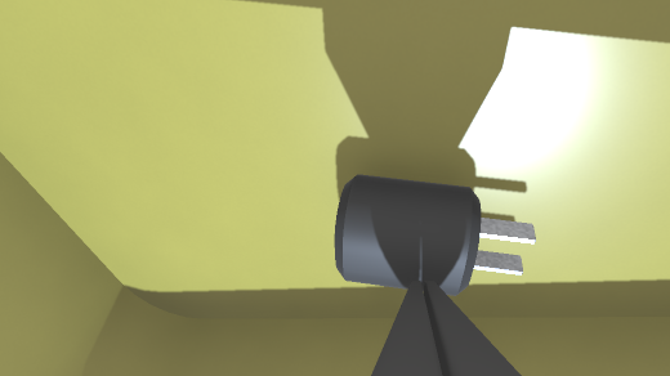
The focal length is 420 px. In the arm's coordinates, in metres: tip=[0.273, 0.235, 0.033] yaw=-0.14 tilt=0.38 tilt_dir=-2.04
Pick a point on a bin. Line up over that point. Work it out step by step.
Bin: at (397, 54)
Where the gripper would land: (422, 288)
Error right in the picture ~ -0.011 m
Error up in the picture ~ 0.053 m
Picture right, in the arm's axes = (cos(yaw), sin(yaw)) = (cos(-0.14), sin(-0.14)) = (0.990, -0.140)
Picture up, in the arm's axes = (-sin(yaw), cos(yaw)) = (0.140, 0.990)
Move = error right * picture right + error up * picture up = -0.011 * (0.990, -0.140) + 0.053 * (0.140, 0.990) = (-0.003, 0.054) m
New position = tip + move = (0.273, 0.235) + (-0.003, 0.054) = (0.270, 0.289) m
Distance to move = sqrt((-0.003)**2 + 0.054**2) = 0.054 m
Lined up already (within 0.02 m)? 0.054 >= 0.02, so no
